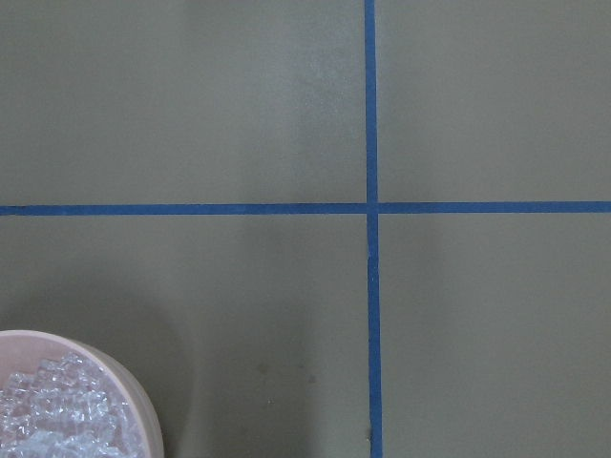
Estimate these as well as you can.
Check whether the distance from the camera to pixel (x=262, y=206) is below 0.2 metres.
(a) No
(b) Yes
a
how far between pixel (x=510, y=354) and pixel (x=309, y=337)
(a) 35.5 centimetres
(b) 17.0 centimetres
b
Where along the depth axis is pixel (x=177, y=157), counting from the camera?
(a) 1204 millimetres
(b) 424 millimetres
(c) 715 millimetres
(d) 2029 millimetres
b
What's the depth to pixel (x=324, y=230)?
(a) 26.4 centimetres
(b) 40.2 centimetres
b
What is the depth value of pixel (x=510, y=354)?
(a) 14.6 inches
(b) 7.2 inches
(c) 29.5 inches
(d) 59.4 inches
a
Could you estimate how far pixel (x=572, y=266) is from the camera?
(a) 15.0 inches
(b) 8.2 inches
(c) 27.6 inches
a
